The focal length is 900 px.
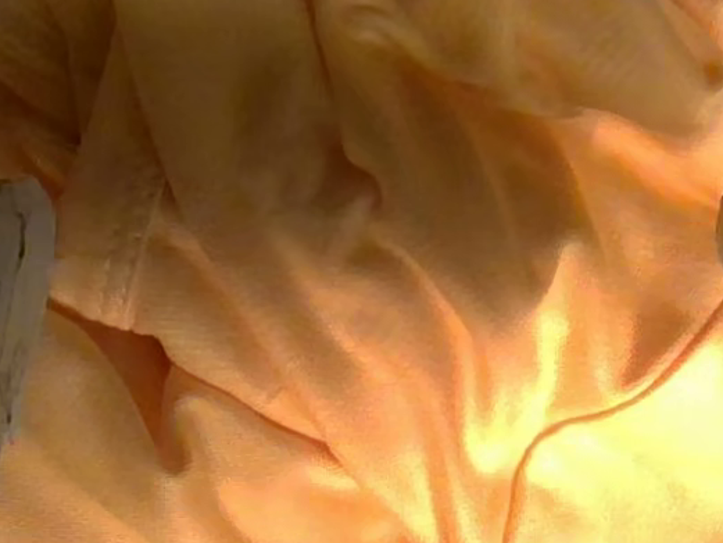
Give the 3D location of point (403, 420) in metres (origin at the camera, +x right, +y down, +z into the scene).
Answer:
(0.006, 0.022, 0.141)

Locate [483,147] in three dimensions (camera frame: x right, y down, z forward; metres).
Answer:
(0.020, -0.020, 0.146)

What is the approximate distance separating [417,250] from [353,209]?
1.2cm

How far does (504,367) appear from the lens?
14.3cm

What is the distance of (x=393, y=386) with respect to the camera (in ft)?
0.459

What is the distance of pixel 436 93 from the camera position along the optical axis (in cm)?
14.7

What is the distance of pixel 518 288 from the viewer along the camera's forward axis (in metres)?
0.140

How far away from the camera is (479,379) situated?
5.59 inches

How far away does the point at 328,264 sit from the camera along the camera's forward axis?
0.138m

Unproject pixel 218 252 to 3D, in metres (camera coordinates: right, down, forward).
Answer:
(-0.022, -0.003, 0.137)

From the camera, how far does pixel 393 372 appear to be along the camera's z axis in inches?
5.50

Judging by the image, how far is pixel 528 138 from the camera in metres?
0.149

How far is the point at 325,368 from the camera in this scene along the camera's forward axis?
0.455 ft
